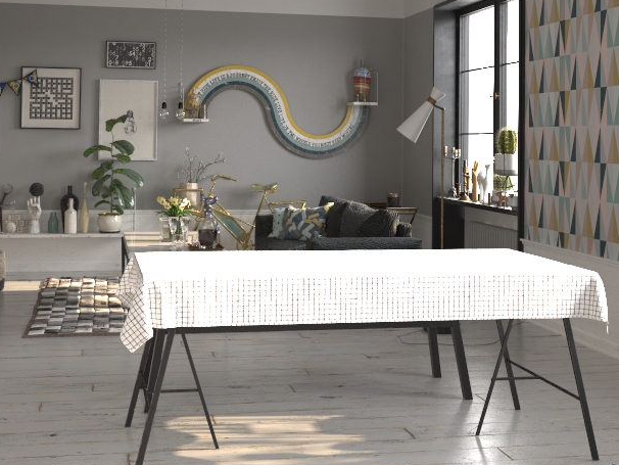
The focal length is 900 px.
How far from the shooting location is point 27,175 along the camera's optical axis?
874 cm

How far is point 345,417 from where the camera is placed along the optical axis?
14.6 ft

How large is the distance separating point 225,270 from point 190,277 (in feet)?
0.77

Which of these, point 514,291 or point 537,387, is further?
point 537,387

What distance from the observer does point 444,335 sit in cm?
633

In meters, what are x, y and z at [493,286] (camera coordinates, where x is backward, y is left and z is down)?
(-3.74, -0.74, 0.21)

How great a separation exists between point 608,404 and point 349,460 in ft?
5.35

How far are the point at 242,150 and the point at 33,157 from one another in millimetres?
2082

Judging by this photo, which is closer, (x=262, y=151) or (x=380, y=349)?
(x=380, y=349)

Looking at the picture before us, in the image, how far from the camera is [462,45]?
852 cm

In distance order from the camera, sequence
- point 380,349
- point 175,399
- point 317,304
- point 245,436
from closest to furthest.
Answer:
point 317,304 → point 245,436 → point 175,399 → point 380,349

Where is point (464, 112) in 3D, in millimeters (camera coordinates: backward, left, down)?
(-8598, -1471, -1136)

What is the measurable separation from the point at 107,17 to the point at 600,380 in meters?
5.82

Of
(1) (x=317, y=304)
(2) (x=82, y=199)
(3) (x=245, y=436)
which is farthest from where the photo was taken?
(2) (x=82, y=199)

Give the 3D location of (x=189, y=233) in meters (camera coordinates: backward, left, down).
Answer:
(-7.71, 1.02, 0.01)

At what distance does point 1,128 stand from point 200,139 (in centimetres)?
196

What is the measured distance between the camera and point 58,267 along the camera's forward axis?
29.2 feet

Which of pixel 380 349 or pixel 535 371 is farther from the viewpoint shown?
pixel 380 349

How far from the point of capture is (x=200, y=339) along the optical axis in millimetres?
6009

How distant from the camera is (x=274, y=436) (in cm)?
415

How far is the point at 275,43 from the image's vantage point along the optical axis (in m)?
9.17

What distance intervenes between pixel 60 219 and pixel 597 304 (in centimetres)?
622

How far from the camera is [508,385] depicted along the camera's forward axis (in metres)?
5.10
